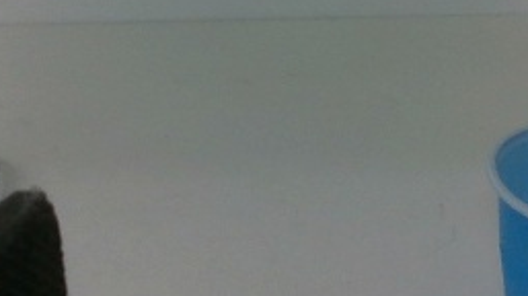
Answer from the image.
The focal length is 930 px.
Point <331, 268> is 0.0 centimeters above the table.
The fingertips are 18.6 centimeters off the table.
